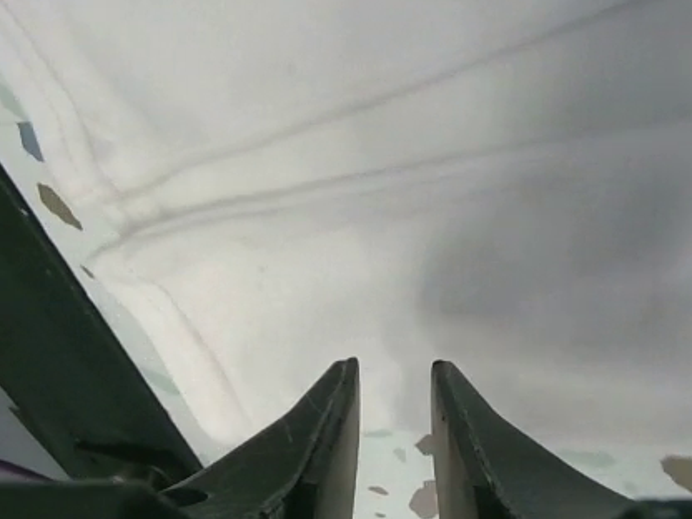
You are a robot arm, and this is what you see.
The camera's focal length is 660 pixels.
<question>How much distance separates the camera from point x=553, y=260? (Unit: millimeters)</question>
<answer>152 mm</answer>
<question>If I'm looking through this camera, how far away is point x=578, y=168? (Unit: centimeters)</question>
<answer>13.5 cm</answer>
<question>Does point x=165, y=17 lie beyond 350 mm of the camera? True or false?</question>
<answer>False</answer>
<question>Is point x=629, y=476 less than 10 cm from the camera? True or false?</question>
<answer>False</answer>
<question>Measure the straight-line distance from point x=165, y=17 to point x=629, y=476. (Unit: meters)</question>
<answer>0.177 m</answer>
